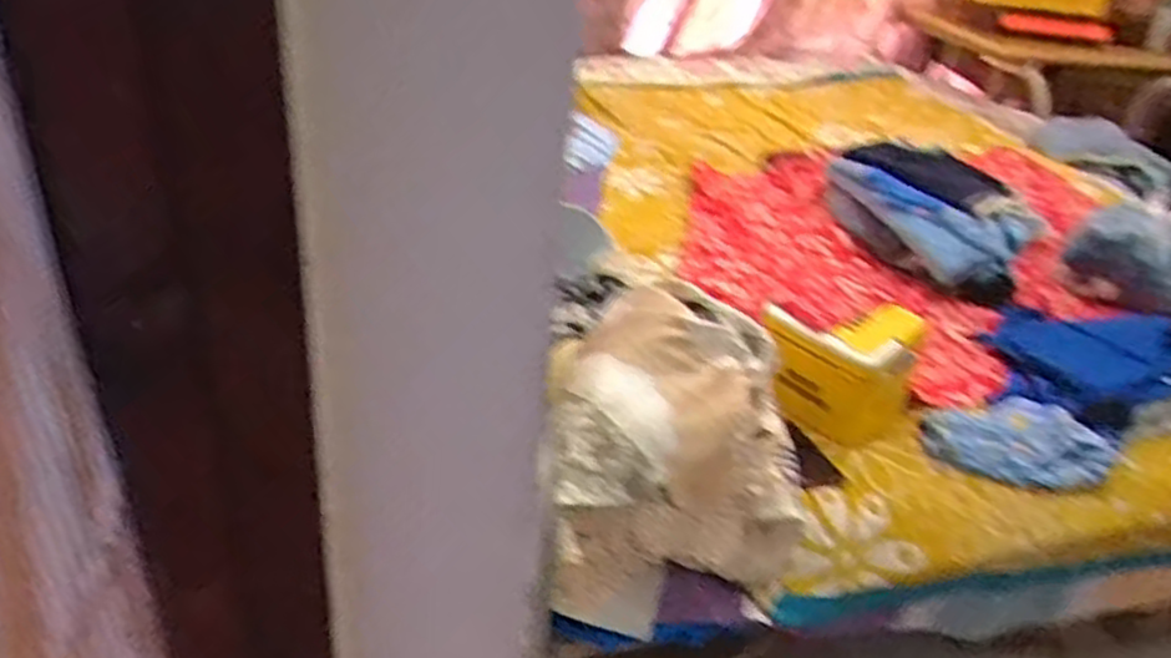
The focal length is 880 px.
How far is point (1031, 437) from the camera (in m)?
1.337
